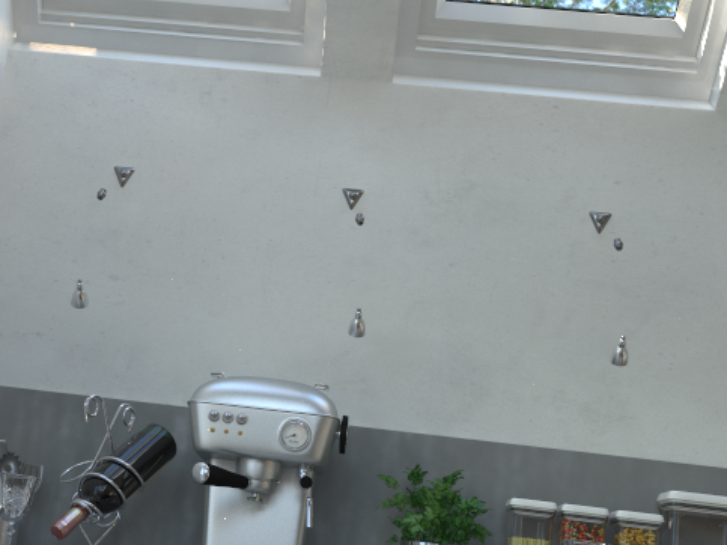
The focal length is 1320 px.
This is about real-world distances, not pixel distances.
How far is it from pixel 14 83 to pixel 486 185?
1.24 metres

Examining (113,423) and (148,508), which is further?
(148,508)

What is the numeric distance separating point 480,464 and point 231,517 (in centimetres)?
63

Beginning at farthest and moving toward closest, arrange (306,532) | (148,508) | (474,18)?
(474,18), (148,508), (306,532)

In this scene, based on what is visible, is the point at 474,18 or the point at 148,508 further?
the point at 474,18

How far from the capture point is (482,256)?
329 cm

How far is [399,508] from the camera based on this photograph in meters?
2.98

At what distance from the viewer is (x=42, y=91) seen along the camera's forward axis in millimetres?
3359

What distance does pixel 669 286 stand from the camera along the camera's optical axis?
3285 millimetres

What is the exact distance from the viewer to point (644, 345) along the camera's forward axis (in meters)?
3.25

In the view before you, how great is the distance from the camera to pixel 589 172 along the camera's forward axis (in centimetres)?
335

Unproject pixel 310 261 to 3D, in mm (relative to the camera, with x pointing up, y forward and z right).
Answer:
(27, 3274, -132)

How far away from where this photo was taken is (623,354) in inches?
115

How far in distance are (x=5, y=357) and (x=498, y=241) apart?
4.12 feet

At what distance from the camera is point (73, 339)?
3.21 m

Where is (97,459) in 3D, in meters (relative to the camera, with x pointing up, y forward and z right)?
(-0.42, 2.86, -0.59)

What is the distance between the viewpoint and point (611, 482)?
3159 mm

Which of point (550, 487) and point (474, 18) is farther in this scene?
point (474, 18)

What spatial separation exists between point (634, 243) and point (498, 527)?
775 millimetres

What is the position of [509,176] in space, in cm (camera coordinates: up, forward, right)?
(23, 334, 36)

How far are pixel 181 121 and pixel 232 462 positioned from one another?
93 cm

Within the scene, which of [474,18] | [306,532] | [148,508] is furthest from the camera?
[474,18]

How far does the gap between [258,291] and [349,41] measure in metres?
0.67
